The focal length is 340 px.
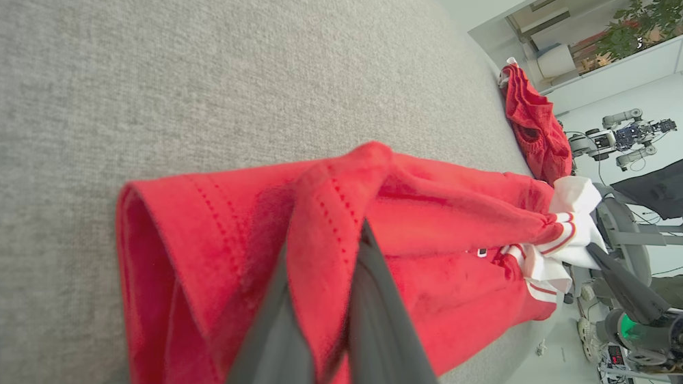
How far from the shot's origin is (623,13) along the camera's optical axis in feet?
10.108

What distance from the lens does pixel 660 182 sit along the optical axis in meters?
1.495

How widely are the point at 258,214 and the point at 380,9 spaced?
0.194 m

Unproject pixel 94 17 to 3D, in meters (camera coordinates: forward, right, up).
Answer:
(0.085, -0.069, 0.049)

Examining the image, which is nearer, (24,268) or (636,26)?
(24,268)

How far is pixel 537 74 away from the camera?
352.8 cm

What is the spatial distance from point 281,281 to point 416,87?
0.202 m

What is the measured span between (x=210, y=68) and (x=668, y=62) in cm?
349.1

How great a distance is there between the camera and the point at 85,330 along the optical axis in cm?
7.5

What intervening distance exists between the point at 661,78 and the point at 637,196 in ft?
5.624

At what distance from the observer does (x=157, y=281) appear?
0.085 m

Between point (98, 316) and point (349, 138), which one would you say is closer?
point (98, 316)

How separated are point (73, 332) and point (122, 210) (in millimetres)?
30

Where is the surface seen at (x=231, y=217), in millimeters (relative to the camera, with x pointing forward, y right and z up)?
(82, -27, -6)

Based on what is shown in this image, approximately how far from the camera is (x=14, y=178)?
0.068m

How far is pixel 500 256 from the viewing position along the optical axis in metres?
0.269

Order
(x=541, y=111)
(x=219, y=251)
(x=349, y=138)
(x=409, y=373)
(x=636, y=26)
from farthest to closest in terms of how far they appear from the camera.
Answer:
(x=636, y=26), (x=541, y=111), (x=349, y=138), (x=219, y=251), (x=409, y=373)

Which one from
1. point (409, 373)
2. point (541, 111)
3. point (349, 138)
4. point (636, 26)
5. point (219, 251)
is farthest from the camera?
point (636, 26)

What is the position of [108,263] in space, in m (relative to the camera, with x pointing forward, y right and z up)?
(0.080, -0.059, -0.018)

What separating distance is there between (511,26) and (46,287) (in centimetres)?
403.0

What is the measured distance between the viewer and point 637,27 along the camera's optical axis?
3.053 meters

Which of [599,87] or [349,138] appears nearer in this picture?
[349,138]

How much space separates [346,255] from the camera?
6.8 cm
